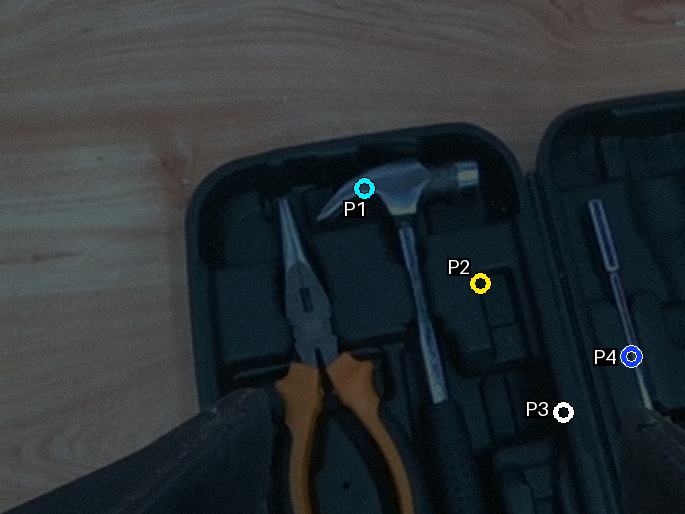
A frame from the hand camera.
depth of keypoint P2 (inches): 13
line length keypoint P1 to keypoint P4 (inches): 5
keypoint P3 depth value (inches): 12
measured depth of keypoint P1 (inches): 13
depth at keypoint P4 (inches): 13
